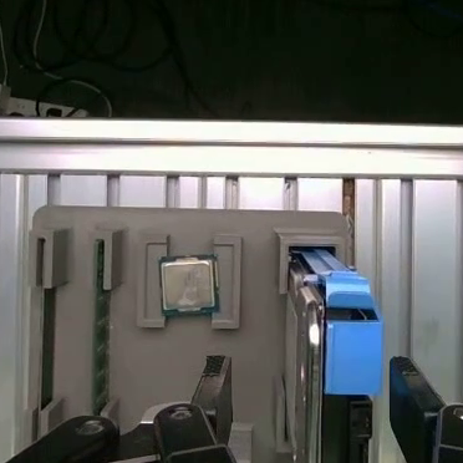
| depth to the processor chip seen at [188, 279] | 31 cm |
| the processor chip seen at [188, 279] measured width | 4 cm |
